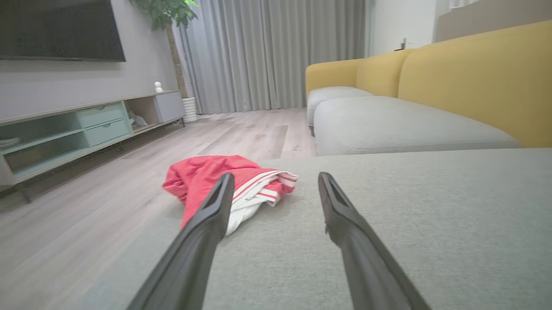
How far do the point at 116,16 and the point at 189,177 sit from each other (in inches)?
116.66

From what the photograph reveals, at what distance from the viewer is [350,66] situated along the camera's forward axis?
2.628 m

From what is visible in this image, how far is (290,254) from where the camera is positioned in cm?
23.3

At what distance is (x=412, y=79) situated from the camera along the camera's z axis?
1.317 meters

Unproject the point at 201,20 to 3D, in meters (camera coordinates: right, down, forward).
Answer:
(-1.206, -2.336, 3.344)

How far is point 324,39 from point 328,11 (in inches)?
15.51

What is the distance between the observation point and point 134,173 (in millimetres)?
1512

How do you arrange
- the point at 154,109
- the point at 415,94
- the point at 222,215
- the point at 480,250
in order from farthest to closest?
the point at 154,109 → the point at 415,94 → the point at 480,250 → the point at 222,215

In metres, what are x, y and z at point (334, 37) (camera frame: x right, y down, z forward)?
(0.915, -2.006, 3.276)

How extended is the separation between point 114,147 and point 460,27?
10.351 ft

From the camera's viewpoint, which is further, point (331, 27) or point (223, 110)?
point (223, 110)

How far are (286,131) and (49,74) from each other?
2.052 m

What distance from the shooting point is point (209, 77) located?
3670 mm

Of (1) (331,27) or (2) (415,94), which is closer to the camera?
(2) (415,94)

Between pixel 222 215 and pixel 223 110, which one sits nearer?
pixel 222 215

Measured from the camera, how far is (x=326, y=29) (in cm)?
324.5

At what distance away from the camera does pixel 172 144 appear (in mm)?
2123

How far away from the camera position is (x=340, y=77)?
2720mm

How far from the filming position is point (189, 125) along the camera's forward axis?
303.5 centimetres

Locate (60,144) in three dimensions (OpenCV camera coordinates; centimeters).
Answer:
(-173.1, -15.7, 160.9)

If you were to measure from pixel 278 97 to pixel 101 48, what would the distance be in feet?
8.109

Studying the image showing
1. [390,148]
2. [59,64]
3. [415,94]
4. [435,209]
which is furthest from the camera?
[59,64]

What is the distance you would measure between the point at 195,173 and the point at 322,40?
3.669 metres
